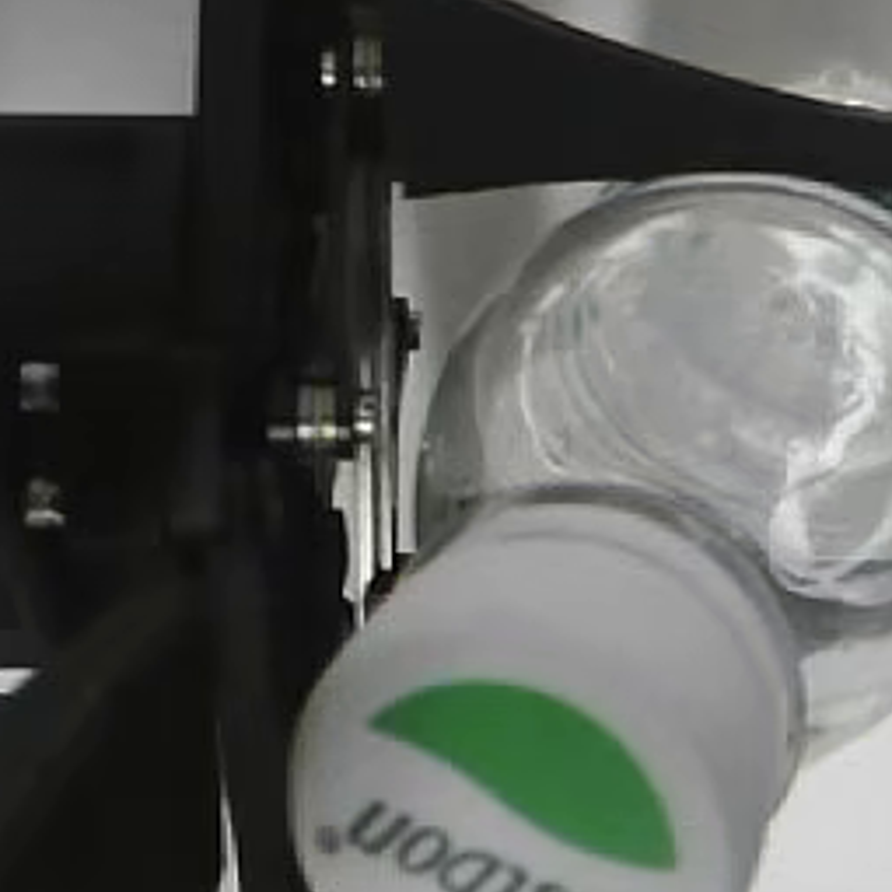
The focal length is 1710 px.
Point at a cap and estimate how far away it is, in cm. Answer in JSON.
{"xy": [543, 757], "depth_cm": 11.2}
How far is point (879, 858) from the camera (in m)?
0.315
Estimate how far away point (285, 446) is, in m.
0.184
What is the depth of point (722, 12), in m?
0.270
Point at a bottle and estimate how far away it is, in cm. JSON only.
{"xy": [725, 459], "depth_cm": 17.3}
